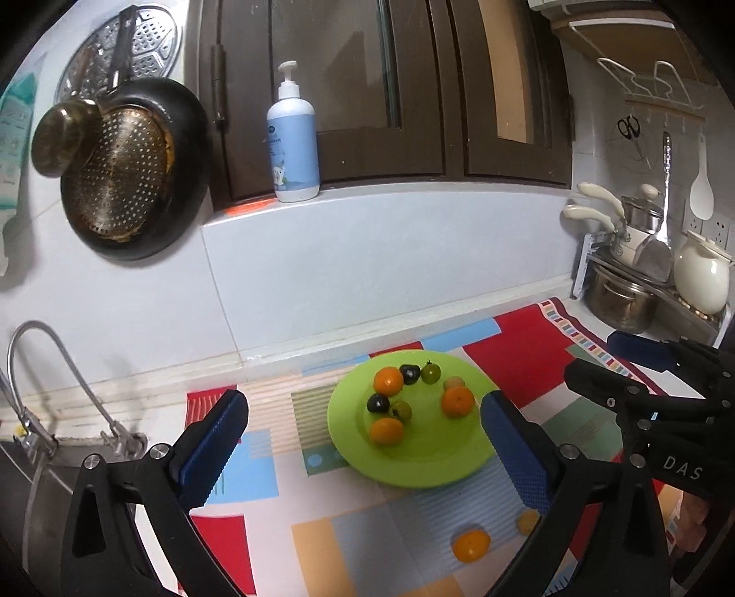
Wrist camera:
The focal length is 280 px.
camera-nearest of the point at 172,455 and the point at 336,508	point at 172,455
the point at 391,551 observed depth (centimetres)	19
lens-to-point at 262,244 distance (centimetres)	32
depth of the point at 189,395 (centimetres)	36
